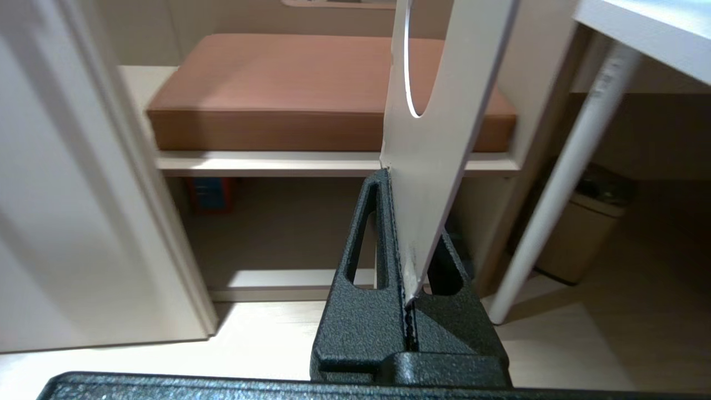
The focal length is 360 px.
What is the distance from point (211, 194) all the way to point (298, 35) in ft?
1.66

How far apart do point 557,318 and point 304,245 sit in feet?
2.31

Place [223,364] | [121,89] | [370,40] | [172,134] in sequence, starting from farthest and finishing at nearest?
[370,40]
[223,364]
[172,134]
[121,89]

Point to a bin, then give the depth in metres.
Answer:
[583,221], 0.890 metres

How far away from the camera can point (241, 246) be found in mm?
1000

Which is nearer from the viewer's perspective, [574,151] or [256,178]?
[574,151]

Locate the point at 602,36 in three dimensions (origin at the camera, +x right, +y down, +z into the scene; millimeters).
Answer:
(374, -249, 538)

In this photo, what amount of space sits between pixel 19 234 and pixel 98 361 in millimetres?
377

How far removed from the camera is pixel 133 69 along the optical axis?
100.0 centimetres

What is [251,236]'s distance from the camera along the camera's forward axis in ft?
3.36

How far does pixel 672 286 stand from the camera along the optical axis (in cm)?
104.1

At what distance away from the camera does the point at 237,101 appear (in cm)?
66.0

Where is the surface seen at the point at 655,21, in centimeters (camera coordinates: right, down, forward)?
(32.4, -19.5, 38.5)

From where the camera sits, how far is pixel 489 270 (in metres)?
0.89

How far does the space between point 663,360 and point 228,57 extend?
1276 mm

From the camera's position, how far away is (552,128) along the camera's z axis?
2.094 ft

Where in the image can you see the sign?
(439,111)

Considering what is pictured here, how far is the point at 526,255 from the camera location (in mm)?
743

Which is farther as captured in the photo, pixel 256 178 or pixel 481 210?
pixel 256 178
